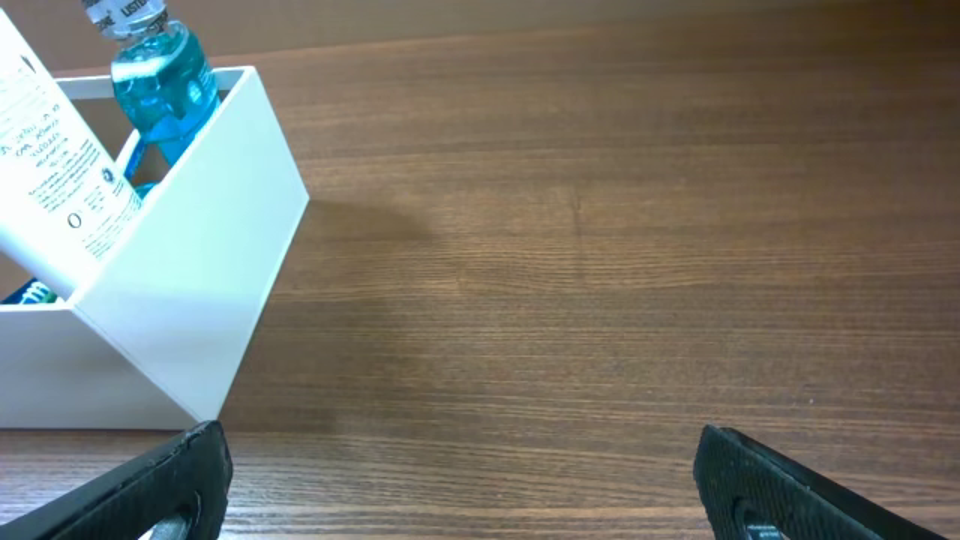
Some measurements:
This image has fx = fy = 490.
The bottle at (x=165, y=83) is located 9in from the end effector's fingertips.
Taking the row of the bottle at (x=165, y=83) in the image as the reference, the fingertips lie below it.
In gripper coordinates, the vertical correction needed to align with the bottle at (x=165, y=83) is 2in up.
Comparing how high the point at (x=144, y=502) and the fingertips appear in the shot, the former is lower.
